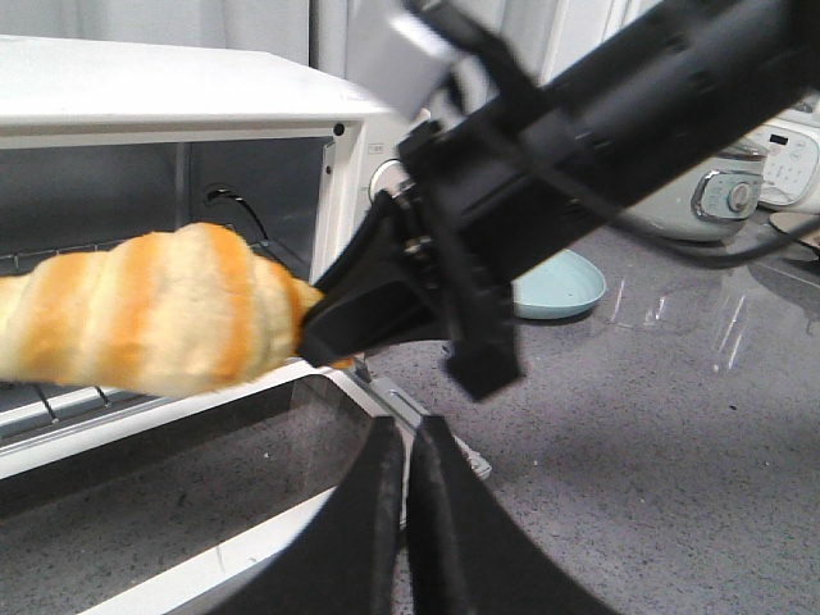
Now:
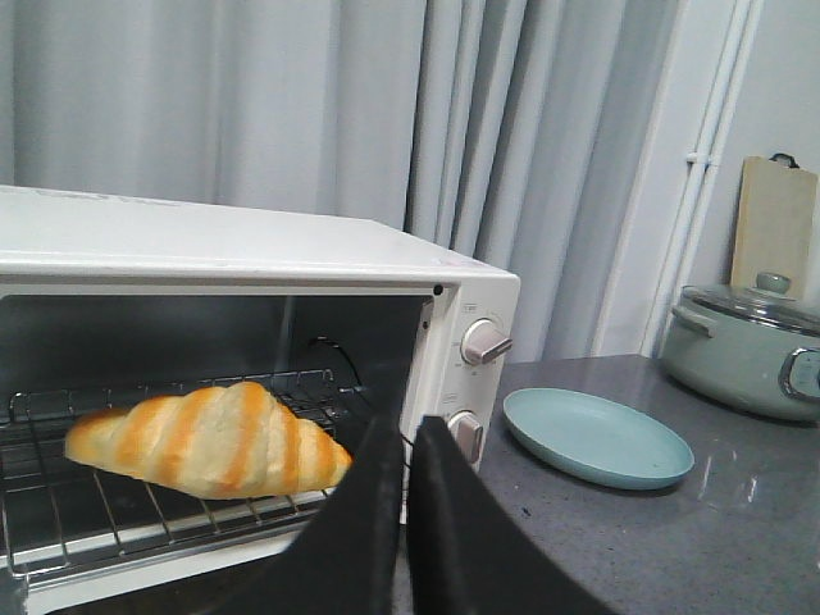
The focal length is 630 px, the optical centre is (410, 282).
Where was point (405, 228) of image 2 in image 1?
[310, 62]
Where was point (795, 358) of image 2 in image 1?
[707, 181]
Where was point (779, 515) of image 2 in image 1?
[682, 331]
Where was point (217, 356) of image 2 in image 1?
[105, 216]
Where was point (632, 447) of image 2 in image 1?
[549, 279]
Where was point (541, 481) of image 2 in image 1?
hidden
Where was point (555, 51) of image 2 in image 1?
out of view
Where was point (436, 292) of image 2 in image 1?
[337, 132]
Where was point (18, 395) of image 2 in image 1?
out of view
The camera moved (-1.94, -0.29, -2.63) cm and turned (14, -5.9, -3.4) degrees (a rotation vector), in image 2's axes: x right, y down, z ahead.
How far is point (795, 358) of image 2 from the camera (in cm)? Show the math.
Same point in image 1: (707, 181)
Lens distortion: small
With the camera's turn undone = (707, 181) rotated by (-14, 5.9, 3.4) degrees = (790, 355)
Parallax in x = 790 - 795 = -5 px, too small to triangulate
Estimated depth ≈ 81.2 cm
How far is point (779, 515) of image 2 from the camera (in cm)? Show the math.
Same point in image 1: (682, 331)
Lens distortion: small
With the camera's turn undone = (682, 331) rotated by (-14, 5.9, 3.4) degrees = (773, 520)
Parallax in x = 773 - 779 = -6 px, too small to triangulate
Estimated depth ≈ 58.4 cm
